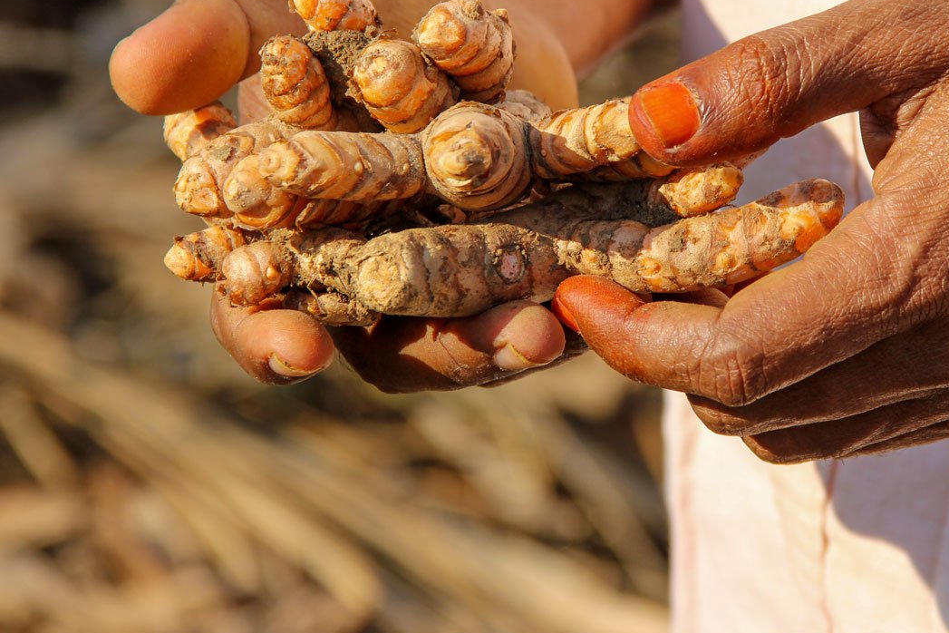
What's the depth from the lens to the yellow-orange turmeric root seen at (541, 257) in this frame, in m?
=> The camera is 0.360 meters from the yellow-orange turmeric root seen at (541, 257).
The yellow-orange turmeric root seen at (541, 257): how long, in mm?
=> Best guess, 125 millimeters.
